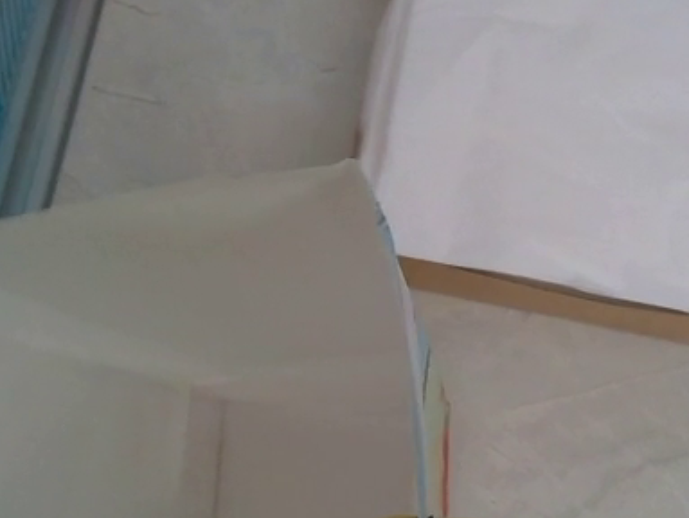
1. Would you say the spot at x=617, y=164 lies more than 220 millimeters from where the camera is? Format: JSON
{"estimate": true}
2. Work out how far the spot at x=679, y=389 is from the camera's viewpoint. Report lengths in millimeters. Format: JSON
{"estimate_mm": 354}
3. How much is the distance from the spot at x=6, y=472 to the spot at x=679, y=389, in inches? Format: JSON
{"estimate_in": 12.4}
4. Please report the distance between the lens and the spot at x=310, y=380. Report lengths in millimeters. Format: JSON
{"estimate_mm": 342}
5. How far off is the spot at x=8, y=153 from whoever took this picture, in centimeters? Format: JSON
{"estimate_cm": 44.3}
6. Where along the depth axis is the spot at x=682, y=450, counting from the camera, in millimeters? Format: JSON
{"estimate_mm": 344}
